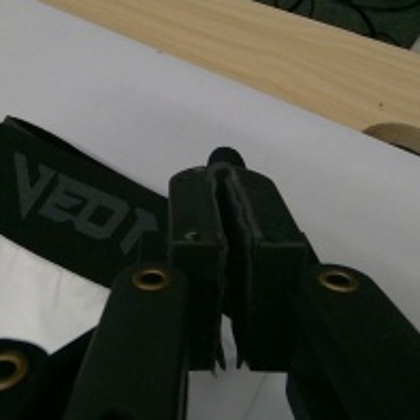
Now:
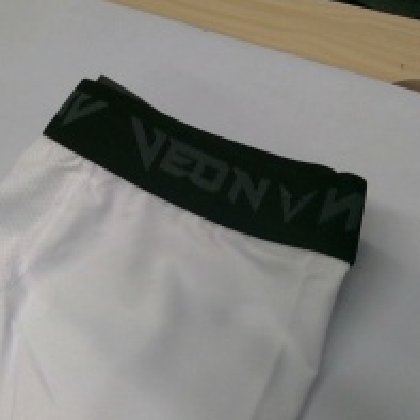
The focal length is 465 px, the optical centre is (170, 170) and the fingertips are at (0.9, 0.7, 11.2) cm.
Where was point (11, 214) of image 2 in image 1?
out of view
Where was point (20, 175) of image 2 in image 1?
out of view
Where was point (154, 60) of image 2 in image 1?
[97, 87]
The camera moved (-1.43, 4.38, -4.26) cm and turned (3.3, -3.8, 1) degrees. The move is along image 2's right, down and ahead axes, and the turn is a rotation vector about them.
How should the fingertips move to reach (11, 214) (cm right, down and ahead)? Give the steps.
In image 1: out of view, so can't triangulate
Depth ≈ 22.6 cm
Right of the camera = (x − centre x) × depth ÷ focal length = (11 − 170) × 22.6 ÷ 465 = -7.7 cm
Down from the camera = (y − centre y) × depth ÷ focal length = (214 − 170) × 22.6 ÷ 465 = 2.1 cm
Offset = (right, down, depth) − fingertips = (-7.7, 2.1, 22.6) − (0.9, 0.7, 11.2) = (-8.6, 1.4, 11.4) cm
Would the fingertips close on that exact spot? no
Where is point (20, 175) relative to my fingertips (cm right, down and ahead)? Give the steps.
In image 1: out of view, so can't triangulate
Depth ≈ 22.5 cm
Right of the camera = (x − centre x) × depth ÷ focal length = (20 − 170) × 22.5 ÷ 465 = -7.3 cm
Down from the camera = (y − centre y) × depth ÷ focal length = (175 − 170) × 22.5 ÷ 465 = 0.2 cm
Offset = (right, down, depth) − fingertips = (-7.3, 0.2, 22.5) − (0.9, 0.7, 11.2) = (-8.2, -0.5, 11.3) cm
Would the fingertips close on that exact spot? no
